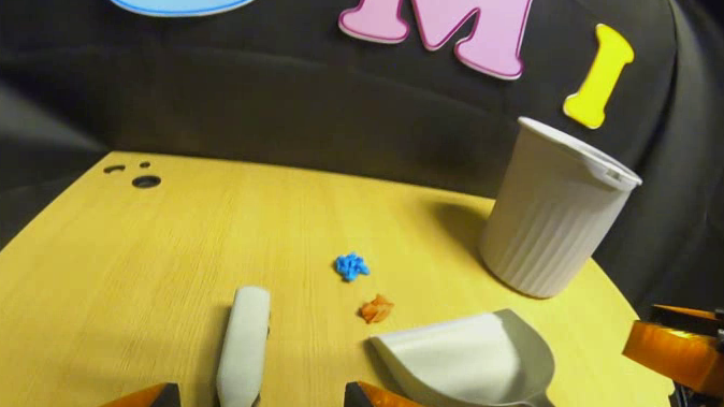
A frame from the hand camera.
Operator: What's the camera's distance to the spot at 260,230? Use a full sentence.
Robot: The z-distance from the camera to the spot at 260,230 is 18.9 inches.
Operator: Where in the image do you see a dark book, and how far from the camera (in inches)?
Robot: There isn't a dark book in this view.
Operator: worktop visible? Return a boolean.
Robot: true
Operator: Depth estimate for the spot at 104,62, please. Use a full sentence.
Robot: By my estimate, the spot at 104,62 is 17.1 inches from the camera.
